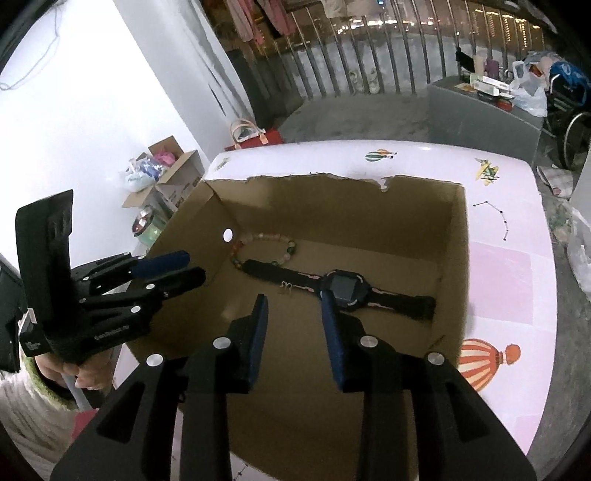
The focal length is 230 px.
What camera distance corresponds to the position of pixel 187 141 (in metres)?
1.117

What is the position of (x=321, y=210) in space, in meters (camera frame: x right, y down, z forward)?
(0.031, -0.037, 0.240)

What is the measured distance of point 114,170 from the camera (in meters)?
1.095

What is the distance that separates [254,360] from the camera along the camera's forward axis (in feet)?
0.253

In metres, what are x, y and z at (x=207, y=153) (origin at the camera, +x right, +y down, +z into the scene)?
(-0.494, -0.529, 1.177)

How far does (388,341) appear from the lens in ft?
0.645

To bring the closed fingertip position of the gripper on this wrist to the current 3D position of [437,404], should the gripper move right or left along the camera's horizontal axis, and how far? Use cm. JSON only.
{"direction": "right", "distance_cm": 4.2}

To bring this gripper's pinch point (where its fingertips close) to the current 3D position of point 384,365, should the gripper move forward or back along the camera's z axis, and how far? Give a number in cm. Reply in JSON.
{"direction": "back", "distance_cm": 6.6}

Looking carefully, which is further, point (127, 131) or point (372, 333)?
point (127, 131)

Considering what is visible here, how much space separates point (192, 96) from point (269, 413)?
53.93 inches

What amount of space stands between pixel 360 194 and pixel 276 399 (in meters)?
0.221

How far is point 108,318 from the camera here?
0.104 m

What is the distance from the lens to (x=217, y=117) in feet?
3.805

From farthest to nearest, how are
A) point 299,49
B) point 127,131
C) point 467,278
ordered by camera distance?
1. point 299,49
2. point 127,131
3. point 467,278

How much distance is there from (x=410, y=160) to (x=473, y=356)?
12.20 inches

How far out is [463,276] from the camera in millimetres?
103

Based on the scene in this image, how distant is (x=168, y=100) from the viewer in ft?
2.854

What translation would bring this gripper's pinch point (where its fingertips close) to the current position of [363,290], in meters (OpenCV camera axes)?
(0.072, 0.011, 0.095)

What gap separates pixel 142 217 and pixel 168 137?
0.505 m

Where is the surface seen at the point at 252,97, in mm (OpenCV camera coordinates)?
(-265, -964, 1244)

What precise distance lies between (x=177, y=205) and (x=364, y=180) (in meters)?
1.316

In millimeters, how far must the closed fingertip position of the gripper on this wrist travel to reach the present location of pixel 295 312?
129

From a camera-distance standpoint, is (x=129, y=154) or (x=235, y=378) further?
(x=129, y=154)

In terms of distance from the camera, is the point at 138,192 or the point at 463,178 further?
the point at 138,192

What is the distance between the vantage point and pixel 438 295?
0.188 m

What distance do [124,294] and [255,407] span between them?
0.174 metres

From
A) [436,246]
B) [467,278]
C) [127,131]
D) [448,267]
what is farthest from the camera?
[127,131]
